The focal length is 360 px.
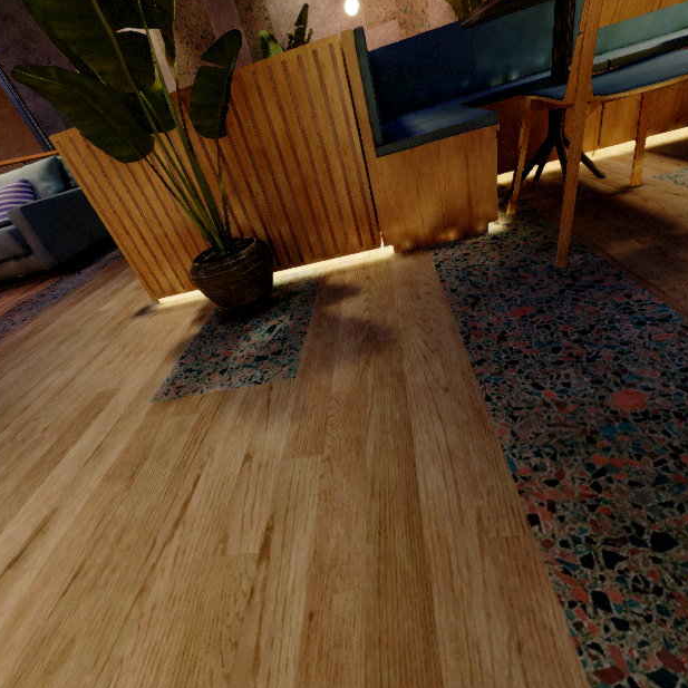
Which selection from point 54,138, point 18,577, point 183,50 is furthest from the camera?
point 183,50

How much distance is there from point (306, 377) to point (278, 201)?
87 centimetres

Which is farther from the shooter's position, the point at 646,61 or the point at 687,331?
the point at 646,61

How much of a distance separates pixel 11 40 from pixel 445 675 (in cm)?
1007

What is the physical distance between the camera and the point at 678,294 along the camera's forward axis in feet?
3.02

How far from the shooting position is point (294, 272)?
1.75 m

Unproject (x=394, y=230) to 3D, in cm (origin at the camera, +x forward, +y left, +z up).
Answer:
(156, -22, 50)

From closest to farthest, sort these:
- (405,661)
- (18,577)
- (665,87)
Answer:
(405,661) → (18,577) → (665,87)

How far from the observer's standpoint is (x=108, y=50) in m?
0.88

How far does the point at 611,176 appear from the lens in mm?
1686

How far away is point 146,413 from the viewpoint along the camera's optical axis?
3.64 feet

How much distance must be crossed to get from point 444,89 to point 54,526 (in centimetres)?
270

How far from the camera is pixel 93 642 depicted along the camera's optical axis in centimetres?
60

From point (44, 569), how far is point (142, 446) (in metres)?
0.31

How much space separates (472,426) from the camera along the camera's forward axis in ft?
2.49

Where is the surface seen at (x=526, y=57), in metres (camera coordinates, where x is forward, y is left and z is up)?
(2.05, -1.05, 1.65)

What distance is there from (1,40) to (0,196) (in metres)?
5.80

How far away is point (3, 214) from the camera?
323 cm

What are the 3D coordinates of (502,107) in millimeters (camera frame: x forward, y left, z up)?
(1861, -827, 1236)

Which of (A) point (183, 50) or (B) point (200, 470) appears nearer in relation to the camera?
(B) point (200, 470)

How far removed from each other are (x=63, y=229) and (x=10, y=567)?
10.8ft

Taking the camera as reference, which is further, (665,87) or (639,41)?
(639,41)

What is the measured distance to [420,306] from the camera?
3.93 ft
